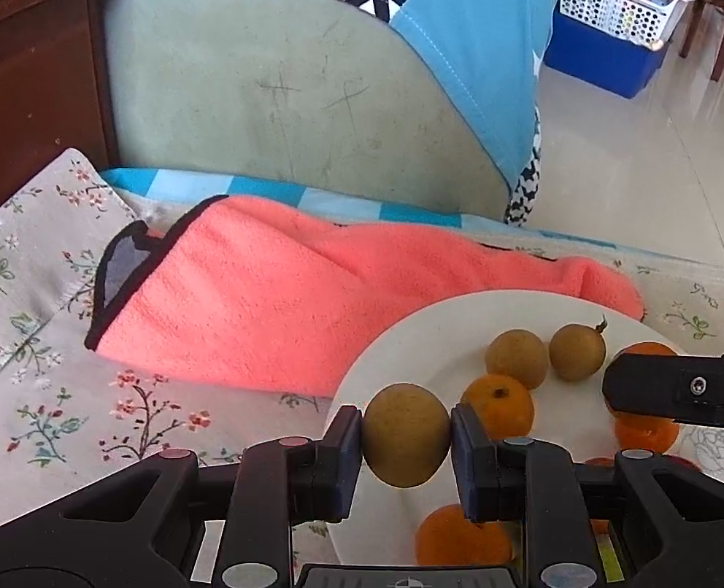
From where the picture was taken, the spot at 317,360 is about 0.241 metres away.
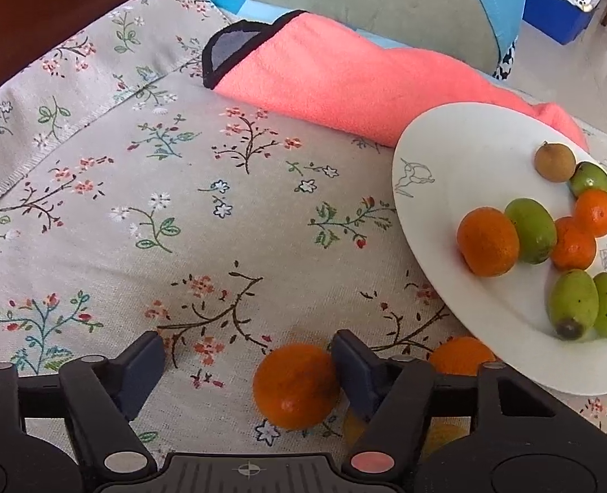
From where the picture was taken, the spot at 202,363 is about 0.160 metres away.
